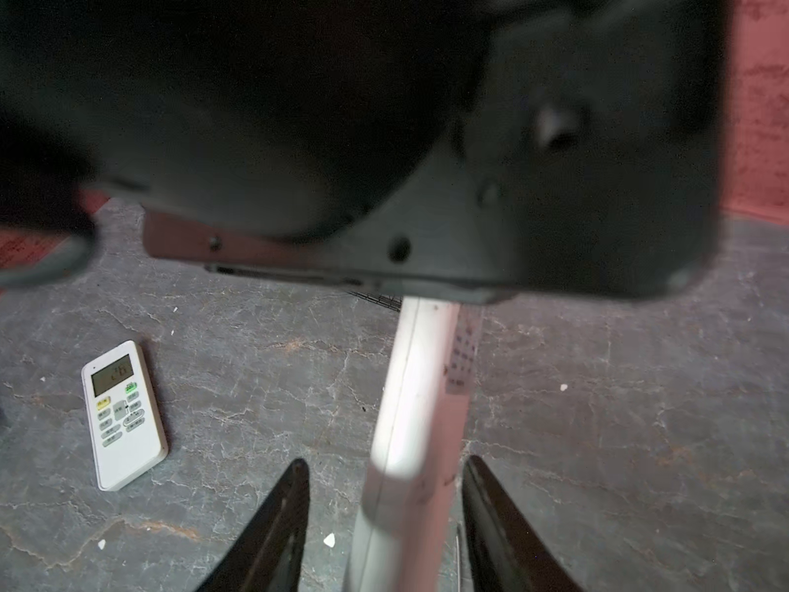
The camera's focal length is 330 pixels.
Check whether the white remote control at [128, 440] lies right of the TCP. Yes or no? no
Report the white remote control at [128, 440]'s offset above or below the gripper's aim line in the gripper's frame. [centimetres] down: 17 cm
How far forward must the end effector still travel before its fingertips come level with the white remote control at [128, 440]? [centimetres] 15 cm
